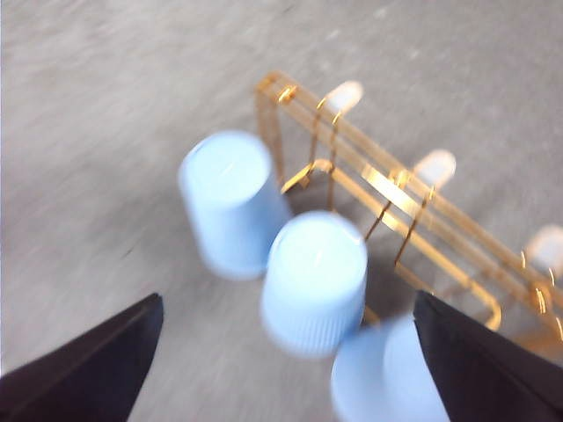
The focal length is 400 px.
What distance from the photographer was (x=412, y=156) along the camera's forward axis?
42.0cm

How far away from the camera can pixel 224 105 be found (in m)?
0.462

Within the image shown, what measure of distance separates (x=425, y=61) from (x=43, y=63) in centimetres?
47.5

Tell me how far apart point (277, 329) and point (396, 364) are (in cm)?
11.0

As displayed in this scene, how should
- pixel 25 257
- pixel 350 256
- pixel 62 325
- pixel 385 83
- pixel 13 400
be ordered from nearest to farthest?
pixel 13 400
pixel 350 256
pixel 62 325
pixel 25 257
pixel 385 83

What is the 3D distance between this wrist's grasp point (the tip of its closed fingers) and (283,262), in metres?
0.104

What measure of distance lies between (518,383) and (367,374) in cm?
14.9

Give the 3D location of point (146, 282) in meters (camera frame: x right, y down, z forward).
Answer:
(-0.136, 0.070, 0.380)

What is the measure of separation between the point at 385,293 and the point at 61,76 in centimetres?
46.2

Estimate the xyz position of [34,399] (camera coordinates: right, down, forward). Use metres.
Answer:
(-0.045, 0.034, 0.070)

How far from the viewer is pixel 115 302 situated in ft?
1.225

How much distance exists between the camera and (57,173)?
43.7cm

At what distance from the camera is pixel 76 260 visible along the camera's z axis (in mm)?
393

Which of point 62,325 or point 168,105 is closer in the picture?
point 62,325

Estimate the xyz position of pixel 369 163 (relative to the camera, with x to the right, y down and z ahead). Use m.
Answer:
(0.086, -0.049, 0.419)

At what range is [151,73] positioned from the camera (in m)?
0.488

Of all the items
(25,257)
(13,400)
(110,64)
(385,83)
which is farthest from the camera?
(110,64)

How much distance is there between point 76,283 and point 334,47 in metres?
0.389

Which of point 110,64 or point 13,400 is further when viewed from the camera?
point 110,64

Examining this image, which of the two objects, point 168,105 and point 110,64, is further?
point 110,64

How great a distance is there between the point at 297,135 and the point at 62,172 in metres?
0.261

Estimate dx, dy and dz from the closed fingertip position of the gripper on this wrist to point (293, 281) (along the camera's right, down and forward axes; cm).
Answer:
(0.2, 1.1, 9.9)

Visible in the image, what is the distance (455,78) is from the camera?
459 mm

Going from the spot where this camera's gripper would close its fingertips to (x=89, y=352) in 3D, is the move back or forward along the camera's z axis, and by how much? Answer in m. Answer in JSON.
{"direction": "back", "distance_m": 0.037}

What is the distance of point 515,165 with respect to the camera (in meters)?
0.408

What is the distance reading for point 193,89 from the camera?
1.557 feet

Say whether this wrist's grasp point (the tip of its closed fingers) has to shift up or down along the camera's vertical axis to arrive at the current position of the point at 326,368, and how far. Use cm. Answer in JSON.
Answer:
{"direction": "down", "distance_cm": 10.6}
